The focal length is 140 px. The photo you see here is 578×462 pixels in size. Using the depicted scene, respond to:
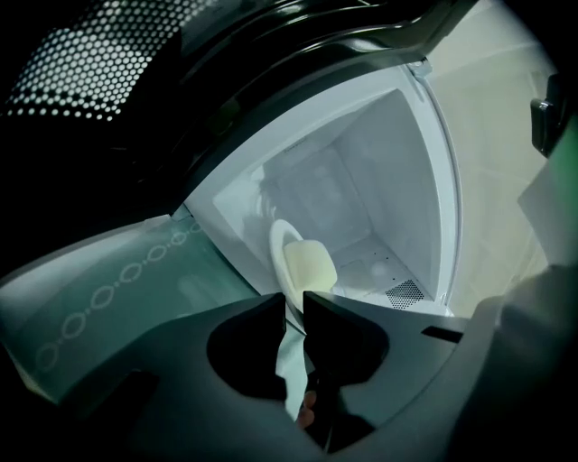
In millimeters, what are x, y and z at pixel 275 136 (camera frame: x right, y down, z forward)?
(-9, -64, 84)

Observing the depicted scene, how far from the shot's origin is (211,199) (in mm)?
106

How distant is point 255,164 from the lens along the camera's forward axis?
0.097 m

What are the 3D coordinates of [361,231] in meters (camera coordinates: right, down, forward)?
(0.214, 0.008, 0.378)

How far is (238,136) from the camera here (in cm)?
7.0

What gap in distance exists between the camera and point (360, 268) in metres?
0.298

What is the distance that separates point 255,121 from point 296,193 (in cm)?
29.8

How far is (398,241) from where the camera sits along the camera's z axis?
0.245m

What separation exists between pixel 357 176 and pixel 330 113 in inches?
10.20

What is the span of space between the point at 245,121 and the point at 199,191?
71 millimetres

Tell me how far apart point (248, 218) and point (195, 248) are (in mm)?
63

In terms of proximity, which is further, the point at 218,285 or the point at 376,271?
the point at 376,271

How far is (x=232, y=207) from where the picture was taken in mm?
126

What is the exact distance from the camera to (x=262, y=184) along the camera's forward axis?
217mm

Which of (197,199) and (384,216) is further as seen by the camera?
(384,216)

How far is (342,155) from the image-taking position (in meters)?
0.289

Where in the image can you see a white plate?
(282, 246)
